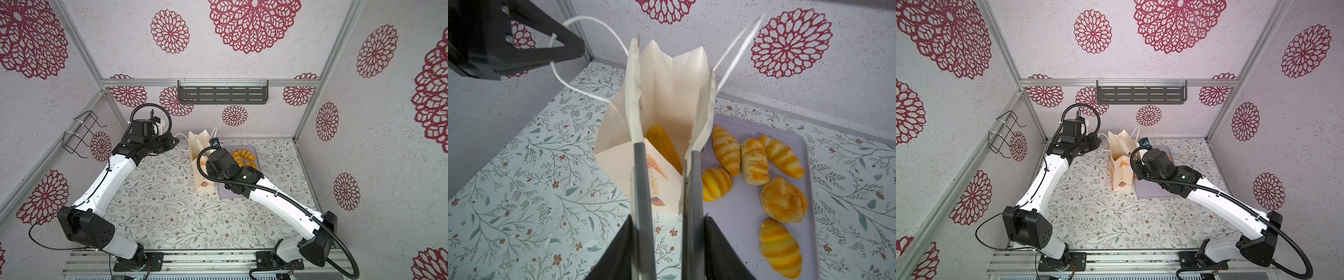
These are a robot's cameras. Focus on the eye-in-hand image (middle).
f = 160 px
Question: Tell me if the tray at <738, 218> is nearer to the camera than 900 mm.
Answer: Yes

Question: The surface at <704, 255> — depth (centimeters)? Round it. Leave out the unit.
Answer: 8

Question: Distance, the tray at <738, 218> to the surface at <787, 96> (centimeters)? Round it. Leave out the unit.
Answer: 41

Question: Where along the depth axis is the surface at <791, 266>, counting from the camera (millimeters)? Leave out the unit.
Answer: 290

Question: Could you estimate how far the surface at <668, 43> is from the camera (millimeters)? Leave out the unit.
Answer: 537

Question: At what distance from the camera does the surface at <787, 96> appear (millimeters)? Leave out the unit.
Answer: 514

